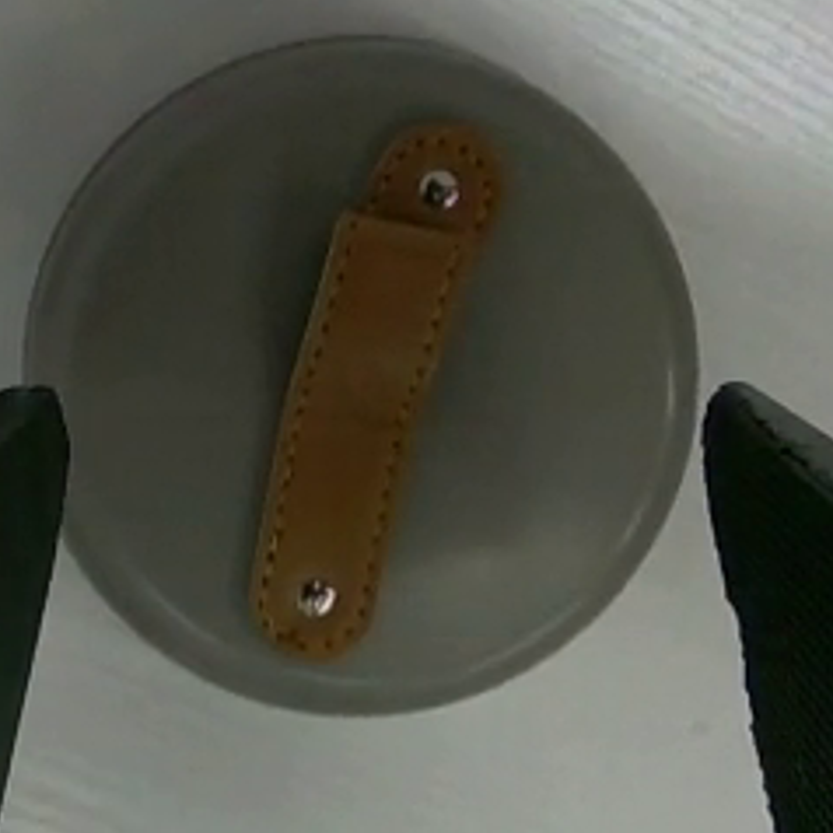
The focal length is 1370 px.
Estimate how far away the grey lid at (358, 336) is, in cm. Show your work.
Actual span ~ 10.3 cm
Edges: (290, 51), (446, 701)
Span in the image = sqrt((446 - 290)**2 + (701 - 51)**2) = 668 px
Depth = focal length * actual span / span in the image = 1370 * 10.3 / 668 = 21.1 cm
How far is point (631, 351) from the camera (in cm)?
21.1
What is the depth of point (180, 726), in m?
0.228
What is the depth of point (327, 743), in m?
0.231
